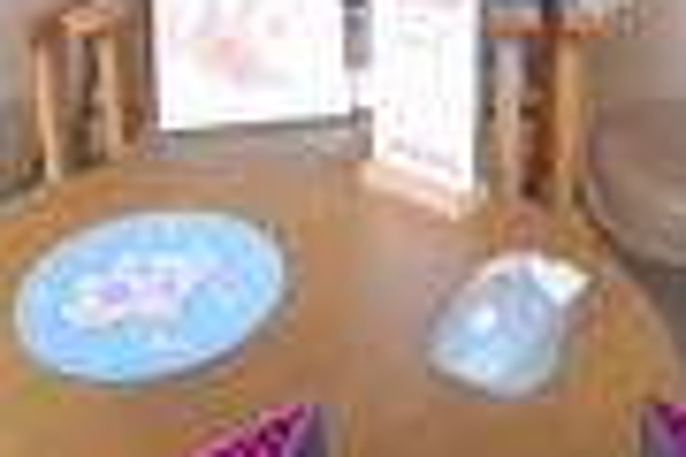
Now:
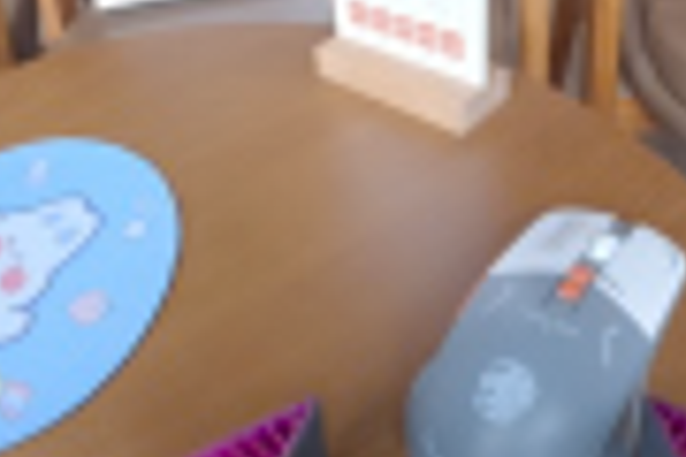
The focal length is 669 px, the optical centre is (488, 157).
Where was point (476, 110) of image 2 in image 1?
[465, 205]
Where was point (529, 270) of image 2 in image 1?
[490, 273]
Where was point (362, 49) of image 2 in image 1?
[389, 167]
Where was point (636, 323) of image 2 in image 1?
[552, 295]
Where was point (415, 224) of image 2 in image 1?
[429, 265]
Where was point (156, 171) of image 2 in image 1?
[261, 232]
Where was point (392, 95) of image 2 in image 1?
[412, 196]
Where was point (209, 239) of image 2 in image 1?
[303, 269]
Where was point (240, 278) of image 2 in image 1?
[326, 288]
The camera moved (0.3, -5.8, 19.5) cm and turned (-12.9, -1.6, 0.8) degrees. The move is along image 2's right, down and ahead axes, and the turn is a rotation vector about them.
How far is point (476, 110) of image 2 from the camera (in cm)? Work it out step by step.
Same point in image 1: (465, 205)
Lens distortion: small
Corrected for the turn = (465, 205) rotated by (12.9, 1.6, -0.8) degrees = (483, 54)
Disparity in y = 54 − 110 = -56 px
Pixels from centre = 54 − 157 = -103 px
Depth = (focal length × move down − pixels from centre × move ahead) / disparity = (669 × (-5.8) − (-103) × 19.5) / (-56) = (-3880.2 − (-2008.5)) / (-56) = -1871.7 / (-56) = 33.4 cm
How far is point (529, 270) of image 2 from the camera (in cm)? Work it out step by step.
Same point in image 1: (490, 273)
Lens distortion: small
Corrected for the turn = (490, 273) rotated by (12.9, 1.6, -0.8) degrees = (509, 121)
Disparity in y = 121 − 270 = -149 px
Pixels from centre = 121 − 157 = -36 px
Depth = (focal length × move down − pixels from centre × move ahead) / disparity = (669 × (-5.8) − (-36) × 19.5) / (-149) = (-3880.2 − (-702)) / (-149) = -3178.2 / (-149) = 21.3 cm
